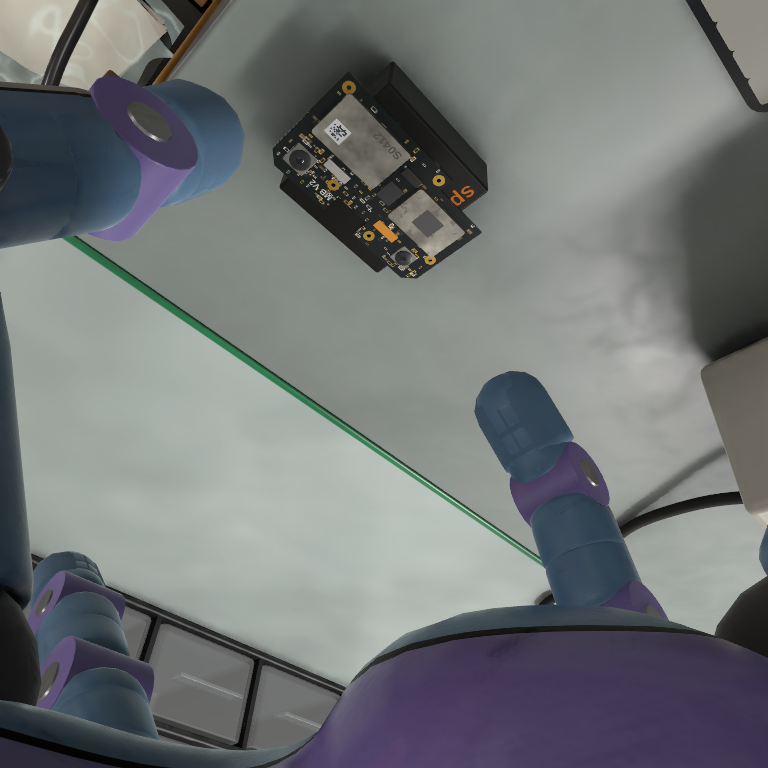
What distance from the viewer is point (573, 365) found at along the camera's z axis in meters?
0.288

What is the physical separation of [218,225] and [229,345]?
6.3 cm

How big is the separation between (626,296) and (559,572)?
0.431 ft

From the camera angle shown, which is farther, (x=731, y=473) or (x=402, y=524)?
(x=402, y=524)

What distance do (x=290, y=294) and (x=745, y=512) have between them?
10.54 inches

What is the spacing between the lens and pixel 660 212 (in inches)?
9.12

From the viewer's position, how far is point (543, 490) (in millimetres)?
181

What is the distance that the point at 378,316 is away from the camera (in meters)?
0.276

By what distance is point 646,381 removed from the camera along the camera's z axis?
292 millimetres

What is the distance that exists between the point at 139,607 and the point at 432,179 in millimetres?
414

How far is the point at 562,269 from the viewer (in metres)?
0.252

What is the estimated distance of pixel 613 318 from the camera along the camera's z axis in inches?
10.53

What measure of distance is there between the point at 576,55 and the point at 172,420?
0.800ft

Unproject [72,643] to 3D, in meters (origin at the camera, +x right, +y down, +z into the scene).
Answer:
(-0.074, 0.062, 0.159)

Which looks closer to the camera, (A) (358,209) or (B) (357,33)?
(B) (357,33)

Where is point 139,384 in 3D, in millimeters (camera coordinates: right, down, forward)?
(-116, 0, 319)

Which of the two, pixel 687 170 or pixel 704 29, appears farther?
pixel 687 170

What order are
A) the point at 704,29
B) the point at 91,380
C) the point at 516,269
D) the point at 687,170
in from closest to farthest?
the point at 704,29
the point at 687,170
the point at 516,269
the point at 91,380

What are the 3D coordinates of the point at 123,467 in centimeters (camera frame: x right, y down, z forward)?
(-14.4, 4.6, 37.1)

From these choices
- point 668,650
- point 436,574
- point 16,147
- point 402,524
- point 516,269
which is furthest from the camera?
point 436,574

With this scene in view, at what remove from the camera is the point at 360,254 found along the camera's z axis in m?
0.233

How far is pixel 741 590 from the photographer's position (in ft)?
1.376

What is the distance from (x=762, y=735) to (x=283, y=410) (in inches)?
11.94
